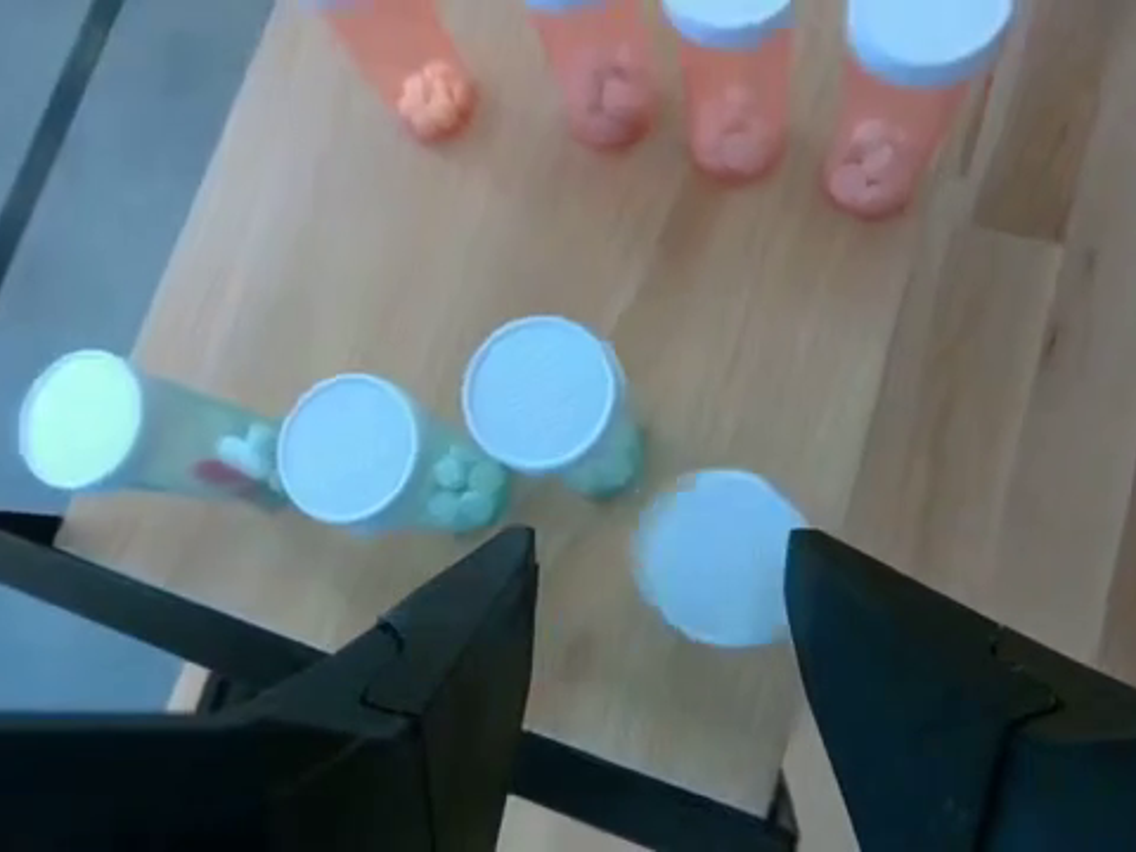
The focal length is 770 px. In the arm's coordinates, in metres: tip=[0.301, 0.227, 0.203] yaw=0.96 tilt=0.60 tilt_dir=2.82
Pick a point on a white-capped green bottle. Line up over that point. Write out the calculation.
White-capped green bottle: at (715, 557)
Spot straight below the gripper: (684, 569)
Offset right in the image ≈ 0.005 m
Offset up in the image ≈ 0.002 m
Image right, in the arm's axes = (cos(yaw), sin(yaw)) = (cos(0.96), sin(0.96)) = (0.574, 0.819)
Image up, in the arm's axes = (-sin(yaw), cos(yaw)) = (-0.819, 0.574)
Move = offset right × image right + offset up × image up = 0.005 × (0.574, 0.819) + 0.002 × (-0.819, 0.574) = (0.001, 0.005) m
Target = tip + move = (0.301, 0.227) + (0.001, 0.005) = (0.302, 0.232) m
Distance to move = √(0.001² + 0.005²) = 0.005 m
Lined up before moving (within 0.02 m)? 0.005 < 0.02, so yes
